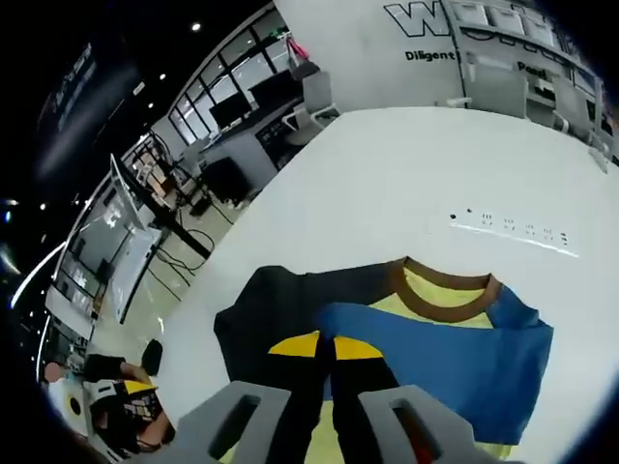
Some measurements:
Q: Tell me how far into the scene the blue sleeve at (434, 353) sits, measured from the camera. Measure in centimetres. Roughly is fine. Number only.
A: 17
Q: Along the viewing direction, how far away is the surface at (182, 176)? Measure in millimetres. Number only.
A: 3132
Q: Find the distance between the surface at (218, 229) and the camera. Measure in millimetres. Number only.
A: 2036
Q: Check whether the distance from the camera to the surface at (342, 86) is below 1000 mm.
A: Nope
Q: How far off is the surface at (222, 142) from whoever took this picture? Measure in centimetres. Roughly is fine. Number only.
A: 183
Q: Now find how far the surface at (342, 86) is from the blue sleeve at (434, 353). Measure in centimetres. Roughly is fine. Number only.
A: 258
